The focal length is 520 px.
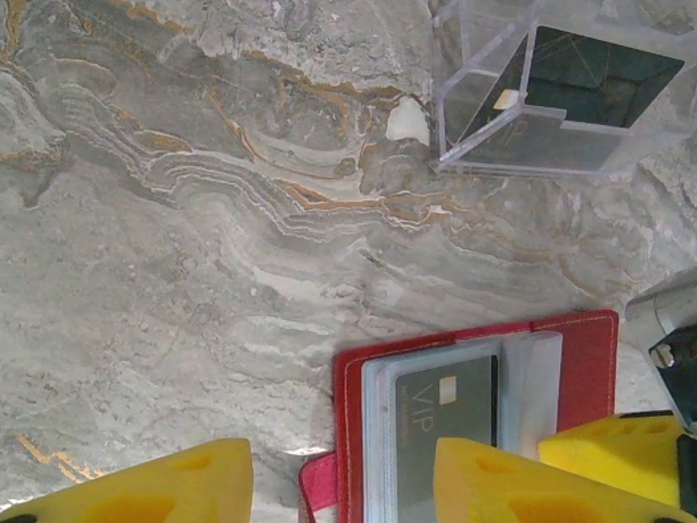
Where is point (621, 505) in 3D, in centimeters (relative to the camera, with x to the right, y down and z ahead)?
(3.5, 3.1, 6.5)

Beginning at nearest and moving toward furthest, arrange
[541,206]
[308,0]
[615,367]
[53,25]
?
1. [53,25]
2. [308,0]
3. [541,206]
4. [615,367]

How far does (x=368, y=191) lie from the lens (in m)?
0.20

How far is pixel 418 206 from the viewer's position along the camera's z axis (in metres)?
0.21

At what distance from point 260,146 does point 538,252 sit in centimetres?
14.2

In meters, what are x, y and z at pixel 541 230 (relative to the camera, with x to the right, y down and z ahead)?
(0.090, -0.015, 0.247)

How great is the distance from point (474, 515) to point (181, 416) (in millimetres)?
130

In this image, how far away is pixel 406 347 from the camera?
213mm

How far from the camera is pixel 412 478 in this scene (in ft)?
0.69

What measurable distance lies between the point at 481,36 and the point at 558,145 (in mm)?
57

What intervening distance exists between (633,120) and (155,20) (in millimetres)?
192

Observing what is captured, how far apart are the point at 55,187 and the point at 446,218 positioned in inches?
5.70

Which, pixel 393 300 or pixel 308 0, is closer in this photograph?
pixel 308 0

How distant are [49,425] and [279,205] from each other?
0.10 m

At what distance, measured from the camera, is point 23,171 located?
145 mm

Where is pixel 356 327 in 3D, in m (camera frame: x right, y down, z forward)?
(0.003, 0.026, 0.203)

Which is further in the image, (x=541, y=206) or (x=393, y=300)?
(x=541, y=206)

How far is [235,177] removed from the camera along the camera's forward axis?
0.17 meters

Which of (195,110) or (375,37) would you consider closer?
(195,110)

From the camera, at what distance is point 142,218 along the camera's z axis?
162 mm

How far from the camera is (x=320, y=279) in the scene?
19.4 centimetres

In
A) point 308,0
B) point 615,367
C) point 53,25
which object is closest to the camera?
point 53,25

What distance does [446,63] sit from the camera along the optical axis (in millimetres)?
212
